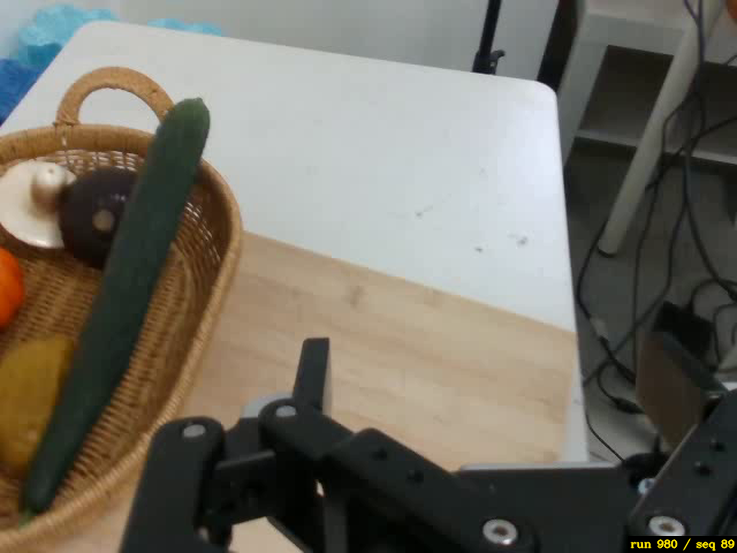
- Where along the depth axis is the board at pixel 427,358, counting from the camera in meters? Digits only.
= 0.567
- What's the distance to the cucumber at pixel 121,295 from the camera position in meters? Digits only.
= 0.469
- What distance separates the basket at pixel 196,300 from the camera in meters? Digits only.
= 0.570
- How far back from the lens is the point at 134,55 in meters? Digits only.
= 0.847
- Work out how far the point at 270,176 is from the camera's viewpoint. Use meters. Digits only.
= 0.721
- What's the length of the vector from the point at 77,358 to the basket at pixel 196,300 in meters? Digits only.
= 0.127
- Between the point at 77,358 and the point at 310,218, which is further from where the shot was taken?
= point at 310,218
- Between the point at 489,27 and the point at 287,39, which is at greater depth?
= point at 287,39
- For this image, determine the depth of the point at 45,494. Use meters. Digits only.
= 0.436
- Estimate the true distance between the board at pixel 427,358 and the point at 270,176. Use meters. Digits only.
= 0.274
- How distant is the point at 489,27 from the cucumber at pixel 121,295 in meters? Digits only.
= 0.731
